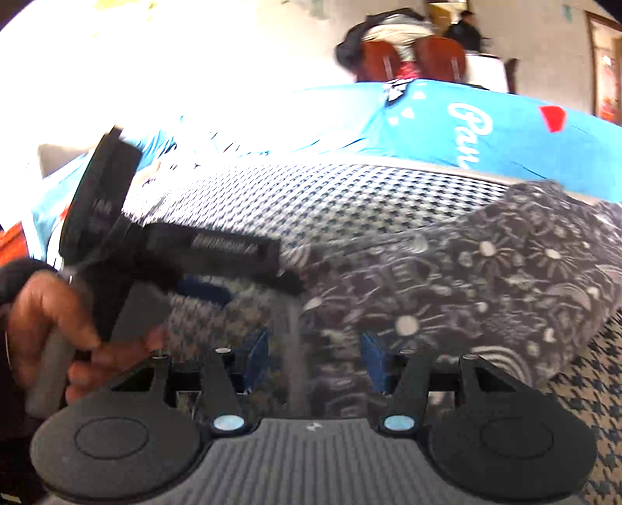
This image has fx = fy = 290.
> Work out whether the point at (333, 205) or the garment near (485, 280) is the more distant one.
The point at (333, 205).
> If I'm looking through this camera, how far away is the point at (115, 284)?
13.6 cm.
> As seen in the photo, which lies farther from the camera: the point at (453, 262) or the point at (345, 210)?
The point at (345, 210).
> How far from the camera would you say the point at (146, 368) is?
7.6 cm.
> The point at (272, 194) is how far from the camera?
50.8 cm.
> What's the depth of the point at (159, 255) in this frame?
14.1 cm.
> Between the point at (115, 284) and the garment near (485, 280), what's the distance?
28.5 cm.
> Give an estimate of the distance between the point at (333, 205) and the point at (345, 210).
2.7 cm.
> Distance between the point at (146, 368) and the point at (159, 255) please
8.2 cm.
